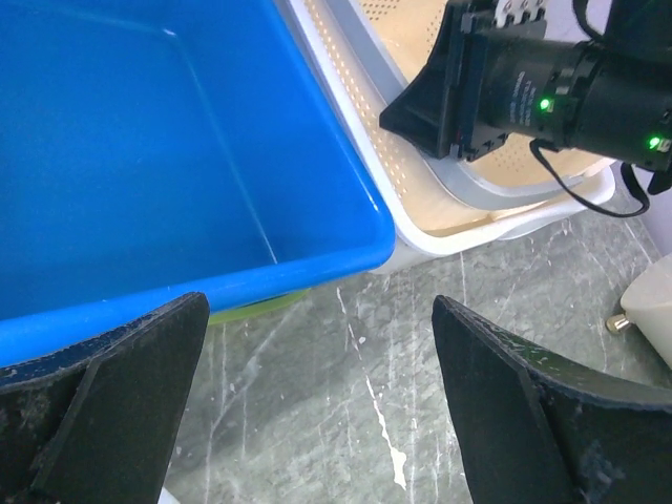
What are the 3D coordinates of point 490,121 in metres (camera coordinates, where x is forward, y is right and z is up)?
(0.270, 0.103, 0.088)

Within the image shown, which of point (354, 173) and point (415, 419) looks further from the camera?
point (415, 419)

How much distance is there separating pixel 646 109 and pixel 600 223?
0.551 meters

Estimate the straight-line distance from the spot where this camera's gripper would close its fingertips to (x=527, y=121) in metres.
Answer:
0.181

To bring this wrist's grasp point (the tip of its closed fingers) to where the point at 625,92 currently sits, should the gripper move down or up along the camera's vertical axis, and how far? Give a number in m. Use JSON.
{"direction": "up", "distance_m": 0.101}

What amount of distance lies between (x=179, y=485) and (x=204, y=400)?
7.0 cm

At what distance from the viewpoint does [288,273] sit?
0.241 metres

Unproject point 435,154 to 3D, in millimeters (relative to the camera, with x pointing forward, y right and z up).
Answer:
(298, 73, 73)

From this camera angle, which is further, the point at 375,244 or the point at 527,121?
the point at 375,244

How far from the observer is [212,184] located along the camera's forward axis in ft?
1.319

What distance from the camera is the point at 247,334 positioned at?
0.410m

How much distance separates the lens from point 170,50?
1.456 feet

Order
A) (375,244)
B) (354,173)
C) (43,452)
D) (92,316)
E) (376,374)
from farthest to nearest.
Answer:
(376,374) → (354,173) → (375,244) → (92,316) → (43,452)

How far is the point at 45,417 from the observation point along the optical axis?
0.198 feet

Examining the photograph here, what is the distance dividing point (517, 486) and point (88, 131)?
41.2cm

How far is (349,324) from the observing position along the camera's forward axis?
1.480 feet

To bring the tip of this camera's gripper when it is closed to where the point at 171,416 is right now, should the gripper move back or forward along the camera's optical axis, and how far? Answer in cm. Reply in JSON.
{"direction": "back", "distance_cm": 3.6}

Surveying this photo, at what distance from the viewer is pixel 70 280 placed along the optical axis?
0.313 meters

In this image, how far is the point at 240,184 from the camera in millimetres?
414

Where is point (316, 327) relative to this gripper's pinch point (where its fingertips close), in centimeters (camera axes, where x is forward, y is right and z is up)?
(28.8, -2.1, -5.8)

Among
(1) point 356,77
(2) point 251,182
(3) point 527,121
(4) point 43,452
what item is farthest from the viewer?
(2) point 251,182

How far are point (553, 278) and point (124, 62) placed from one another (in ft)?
1.974

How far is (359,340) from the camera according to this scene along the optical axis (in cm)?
44.9

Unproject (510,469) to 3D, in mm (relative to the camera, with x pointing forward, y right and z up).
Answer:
(91, 39, -48)

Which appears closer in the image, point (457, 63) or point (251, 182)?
point (457, 63)

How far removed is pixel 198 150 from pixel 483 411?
379mm

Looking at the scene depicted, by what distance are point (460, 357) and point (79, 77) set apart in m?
0.424
